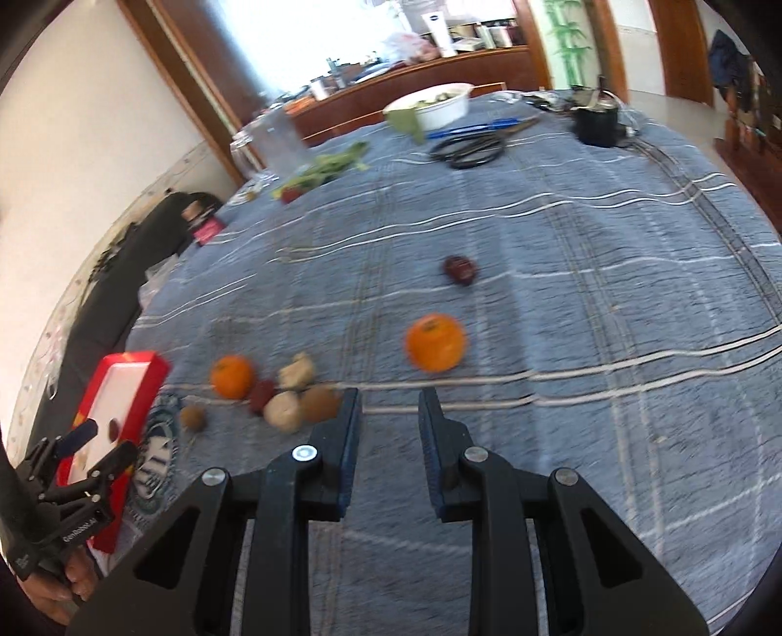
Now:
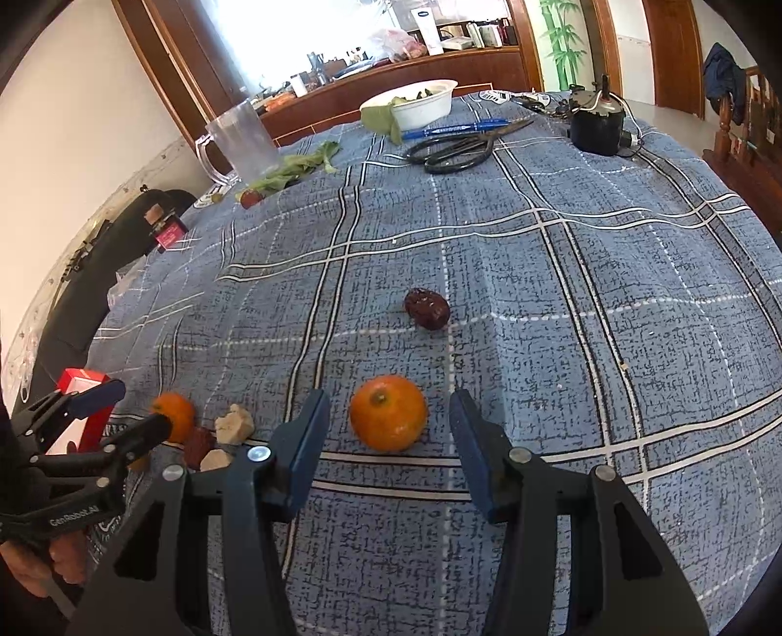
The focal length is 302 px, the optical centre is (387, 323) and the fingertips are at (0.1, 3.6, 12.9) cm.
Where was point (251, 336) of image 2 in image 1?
[307, 303]
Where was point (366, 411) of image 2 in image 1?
[420, 335]
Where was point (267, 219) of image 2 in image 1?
[310, 210]
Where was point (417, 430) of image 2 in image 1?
[459, 354]
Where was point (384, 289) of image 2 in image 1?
[423, 260]
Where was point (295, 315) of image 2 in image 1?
[347, 284]
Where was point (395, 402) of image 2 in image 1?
[443, 328]
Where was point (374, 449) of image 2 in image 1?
[425, 371]
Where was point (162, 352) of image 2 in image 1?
[217, 325]
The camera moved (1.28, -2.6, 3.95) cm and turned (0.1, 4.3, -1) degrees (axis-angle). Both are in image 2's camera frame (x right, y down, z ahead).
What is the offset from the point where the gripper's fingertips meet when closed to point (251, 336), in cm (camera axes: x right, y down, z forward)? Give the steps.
In image 1: (307, 303)
Lens distortion: small
Without the rotation = (307, 303) rotated by (-0.1, -4.3, 1) degrees = (283, 301)
Shift in y = 301 − 336 = -35 px
Pixels from centre = 301 − 323 = -22 px
Depth = (focal length × move down − pixels from centre × move ahead) / shift = (302 × (-2.6) − (-22) × 3.95) / (-35) = (-785.2 − (-86.9)) / (-35) = -698.3 / (-35) = 20.0 cm
Right of the camera ≈ -9.7 cm
Down from the camera ≈ 0.9 cm
Offset = (right, down, depth) − fingertips = (-9.7, 0.9, 20.0) − (0.1, 3.6, 12.9) = (-9.8, -2.7, 7.1) cm
Between the fingers? no
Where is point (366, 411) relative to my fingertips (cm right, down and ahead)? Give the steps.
In image 1: (420, 335)
Lens distortion: small
Without the rotation = (420, 335) rotated by (-0.1, -4.3, 1) degrees = (397, 336)
Shift in y = 336 − 411 = -75 px
Pixels from centre = 336 − 323 = 13 px
Depth = (focal length × move down − pixels from centre × move ahead) / shift = (302 × (-2.6) − 13 × 3.95) / (-75) = (-785.2 − 51.35) / (-75) = -836.55 / (-75) = 11.2 cm
Right of the camera = (x − centre x) × depth / focal length = (366 − 387) × 11.2 / 302 = -0.8 cm
Down from the camera = (y − centre y) × depth / focal length = (411 − 323) × 11.2 / 302 = 3.3 cm
Offset = (right, down, depth) − fingertips = (-0.8, 3.3, 11.2) − (0.1, 3.6, 12.9) = (-0.9, -0.3, -1.7) cm
Between the fingers? yes
